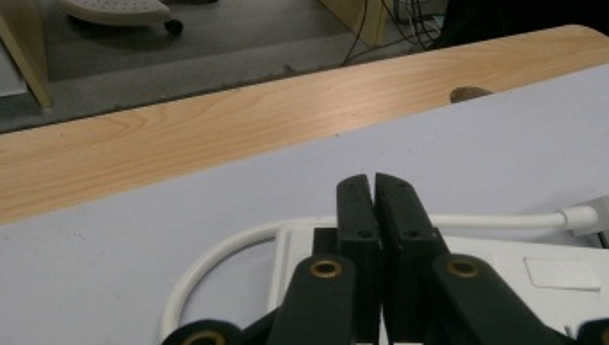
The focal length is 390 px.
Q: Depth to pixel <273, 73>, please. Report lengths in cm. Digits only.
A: 147.2
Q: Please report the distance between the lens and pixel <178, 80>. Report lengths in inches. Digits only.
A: 55.7
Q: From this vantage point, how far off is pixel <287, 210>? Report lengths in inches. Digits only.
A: 8.0
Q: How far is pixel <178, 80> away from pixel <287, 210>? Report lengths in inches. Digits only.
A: 52.4
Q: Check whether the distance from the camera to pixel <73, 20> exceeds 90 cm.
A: Yes
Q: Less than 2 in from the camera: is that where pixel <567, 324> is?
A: No
